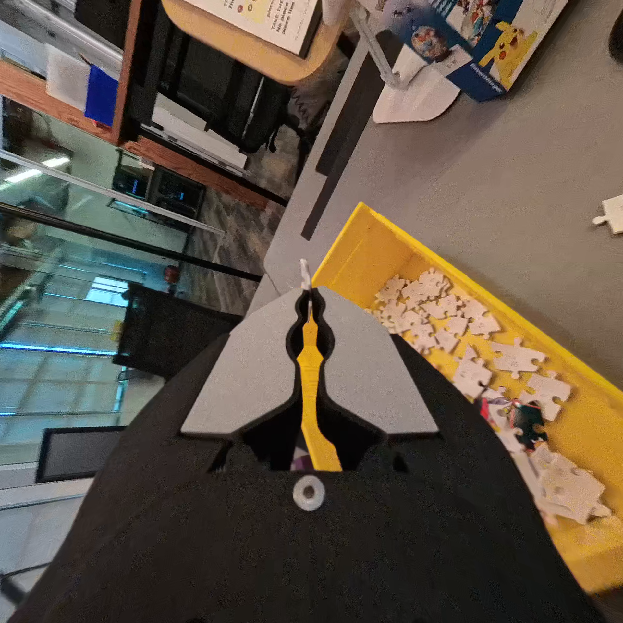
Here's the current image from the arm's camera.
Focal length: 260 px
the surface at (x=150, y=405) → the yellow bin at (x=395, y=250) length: 30.1 cm
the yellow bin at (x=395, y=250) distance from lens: 31.5 cm
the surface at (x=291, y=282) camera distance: 58.3 cm
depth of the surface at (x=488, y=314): 24.4 cm
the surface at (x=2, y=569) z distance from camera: 282.9 cm
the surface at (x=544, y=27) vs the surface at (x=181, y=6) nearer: the surface at (x=544, y=27)
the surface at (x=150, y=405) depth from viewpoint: 6.9 cm
